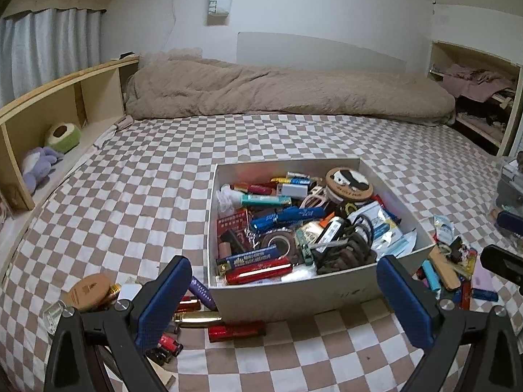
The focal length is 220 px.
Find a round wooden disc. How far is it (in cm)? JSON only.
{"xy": [347, 183], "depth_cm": 41.0}
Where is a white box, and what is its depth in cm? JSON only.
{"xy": [279, 300], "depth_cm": 23.7}
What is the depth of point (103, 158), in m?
0.55
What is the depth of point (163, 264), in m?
0.33
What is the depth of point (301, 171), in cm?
44.5
